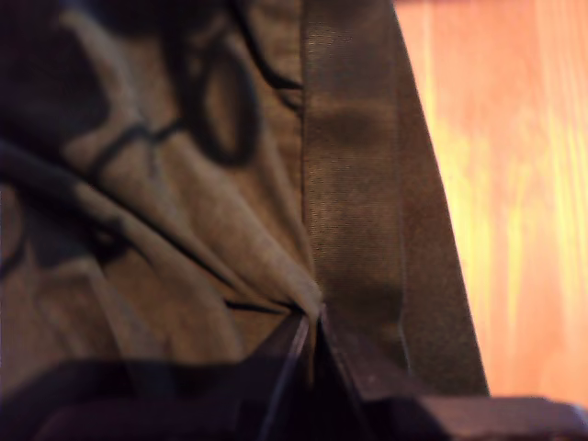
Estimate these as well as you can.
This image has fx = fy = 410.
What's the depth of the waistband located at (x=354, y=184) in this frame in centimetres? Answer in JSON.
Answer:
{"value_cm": 13.8}
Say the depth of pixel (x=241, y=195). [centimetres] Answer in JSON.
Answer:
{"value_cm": 13.4}
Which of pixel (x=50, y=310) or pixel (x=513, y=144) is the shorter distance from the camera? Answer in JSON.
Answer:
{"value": "pixel (x=50, y=310)"}
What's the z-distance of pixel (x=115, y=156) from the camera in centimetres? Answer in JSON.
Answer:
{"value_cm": 12.7}
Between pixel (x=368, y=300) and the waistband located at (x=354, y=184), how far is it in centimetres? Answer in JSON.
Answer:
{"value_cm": 3.8}
